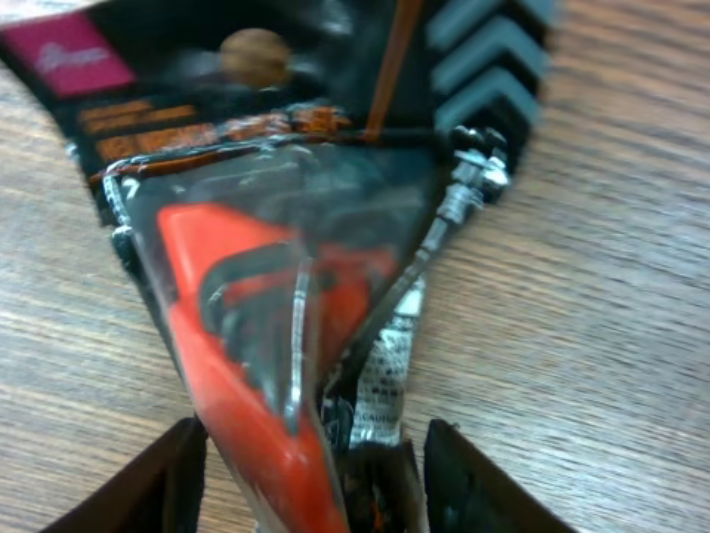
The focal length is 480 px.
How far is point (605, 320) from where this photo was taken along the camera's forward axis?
0.340 ft

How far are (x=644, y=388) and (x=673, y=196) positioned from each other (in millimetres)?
42

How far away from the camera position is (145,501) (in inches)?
2.45

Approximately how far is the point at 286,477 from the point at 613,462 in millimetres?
84

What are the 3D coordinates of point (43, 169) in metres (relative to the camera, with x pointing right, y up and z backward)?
(-0.063, 0.020, -0.091)

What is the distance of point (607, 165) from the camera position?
0.304 ft

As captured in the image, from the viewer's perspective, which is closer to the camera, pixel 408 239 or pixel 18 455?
pixel 408 239

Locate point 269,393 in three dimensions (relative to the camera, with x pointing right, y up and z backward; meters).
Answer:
(-0.013, -0.019, -0.071)

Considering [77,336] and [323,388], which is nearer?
[323,388]

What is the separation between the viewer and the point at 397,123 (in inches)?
3.27

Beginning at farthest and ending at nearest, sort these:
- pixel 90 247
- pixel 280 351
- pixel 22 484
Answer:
pixel 22 484 > pixel 90 247 > pixel 280 351

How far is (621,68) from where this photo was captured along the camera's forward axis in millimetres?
87

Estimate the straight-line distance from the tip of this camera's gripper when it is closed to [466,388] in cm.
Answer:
3.7

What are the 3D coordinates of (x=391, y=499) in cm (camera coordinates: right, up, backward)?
(0.6, -4.3, -8.8)

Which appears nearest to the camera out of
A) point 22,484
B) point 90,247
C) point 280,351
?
point 280,351

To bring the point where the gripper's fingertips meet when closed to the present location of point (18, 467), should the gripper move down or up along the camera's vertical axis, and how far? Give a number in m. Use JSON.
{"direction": "down", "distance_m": 0.017}

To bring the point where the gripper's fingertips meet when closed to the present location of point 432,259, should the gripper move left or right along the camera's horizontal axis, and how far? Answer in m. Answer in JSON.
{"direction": "right", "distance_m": 0.024}

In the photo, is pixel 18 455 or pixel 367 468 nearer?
pixel 367 468

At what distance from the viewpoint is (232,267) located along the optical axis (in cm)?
7.4

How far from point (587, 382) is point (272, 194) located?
0.080 meters

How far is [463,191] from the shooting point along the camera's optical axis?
8.9 centimetres

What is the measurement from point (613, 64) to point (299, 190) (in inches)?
2.32

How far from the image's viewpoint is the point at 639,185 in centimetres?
9.4

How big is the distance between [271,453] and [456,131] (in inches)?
2.41

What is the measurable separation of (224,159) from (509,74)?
5.1 cm

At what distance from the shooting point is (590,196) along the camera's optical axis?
95 millimetres

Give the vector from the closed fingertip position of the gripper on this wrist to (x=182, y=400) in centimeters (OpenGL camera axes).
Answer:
(-3.2, 0.3, -1.5)
